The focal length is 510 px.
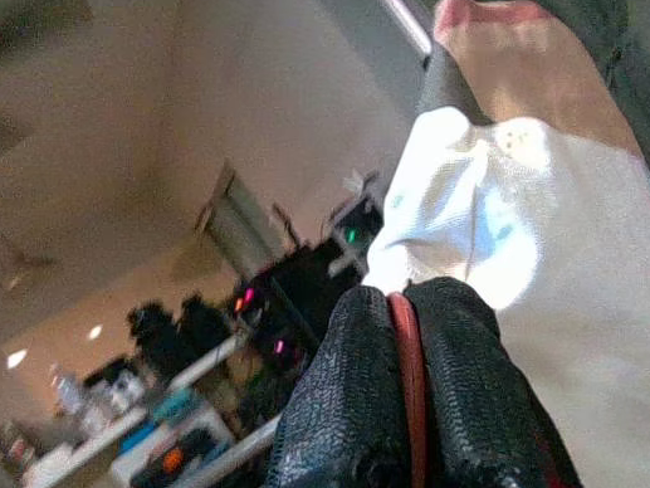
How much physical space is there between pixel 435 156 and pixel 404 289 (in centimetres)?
6.1

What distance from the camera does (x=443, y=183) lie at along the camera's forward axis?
13.9 cm

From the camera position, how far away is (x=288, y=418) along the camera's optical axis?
66 millimetres

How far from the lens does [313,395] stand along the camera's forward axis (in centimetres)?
6.5

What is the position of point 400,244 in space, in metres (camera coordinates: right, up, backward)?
(0.021, 0.000, -0.136)

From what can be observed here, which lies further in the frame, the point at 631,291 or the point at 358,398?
the point at 631,291

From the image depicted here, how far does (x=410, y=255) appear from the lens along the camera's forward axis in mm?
132

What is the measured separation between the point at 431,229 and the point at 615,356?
0.179 ft

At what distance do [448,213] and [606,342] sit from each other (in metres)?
0.051

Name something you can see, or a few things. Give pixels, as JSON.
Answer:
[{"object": "thin red hanger", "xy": [409, 374]}]

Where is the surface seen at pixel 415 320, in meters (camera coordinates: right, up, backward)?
(0.015, -0.012, -0.081)

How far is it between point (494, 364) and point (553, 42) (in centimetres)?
17.1

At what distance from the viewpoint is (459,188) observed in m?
0.138

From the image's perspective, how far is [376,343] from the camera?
2.79 inches

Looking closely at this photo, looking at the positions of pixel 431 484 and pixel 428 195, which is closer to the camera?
pixel 431 484

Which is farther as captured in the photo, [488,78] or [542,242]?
[488,78]

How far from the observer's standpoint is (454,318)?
76mm

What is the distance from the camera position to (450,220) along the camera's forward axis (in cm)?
13.3
